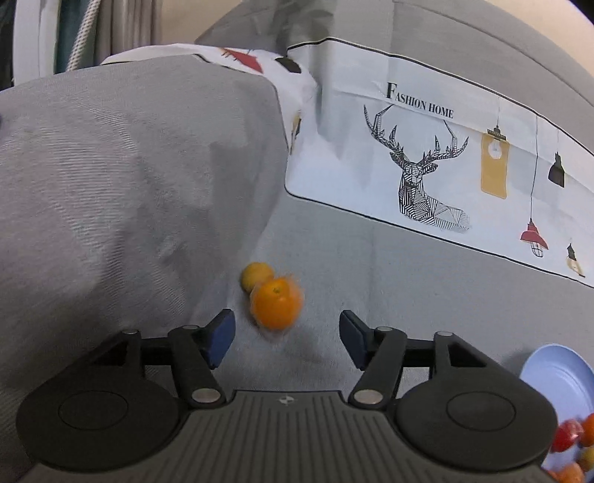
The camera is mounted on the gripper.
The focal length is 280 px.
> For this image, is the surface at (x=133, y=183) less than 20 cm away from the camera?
Yes.
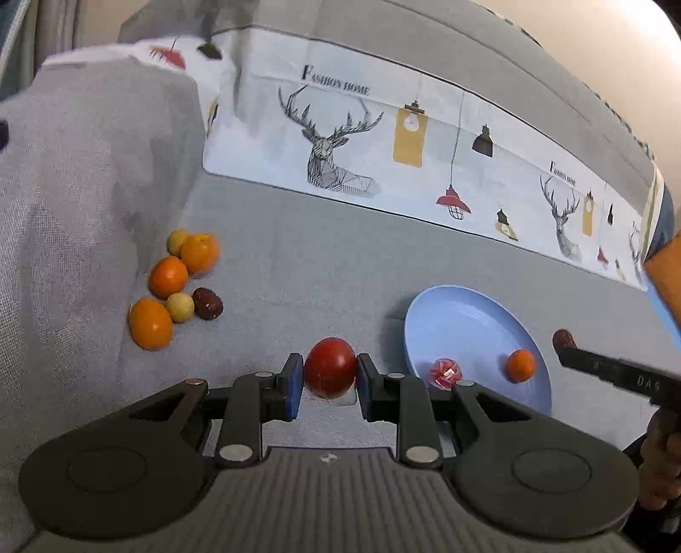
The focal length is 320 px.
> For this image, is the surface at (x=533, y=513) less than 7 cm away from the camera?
Yes.
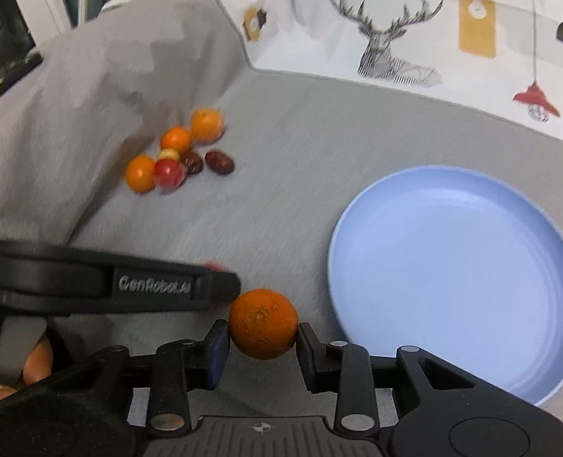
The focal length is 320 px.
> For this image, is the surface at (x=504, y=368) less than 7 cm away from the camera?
No.
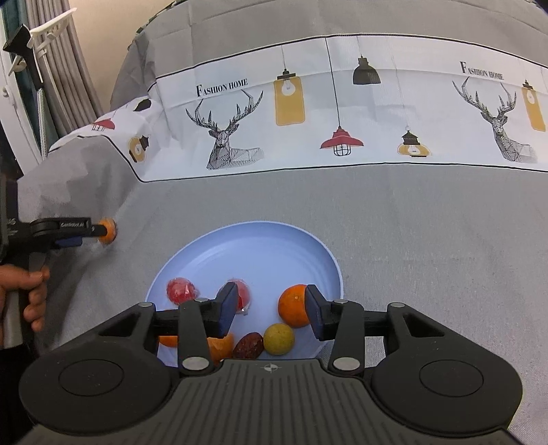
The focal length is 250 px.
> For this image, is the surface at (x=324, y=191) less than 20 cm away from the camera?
No.
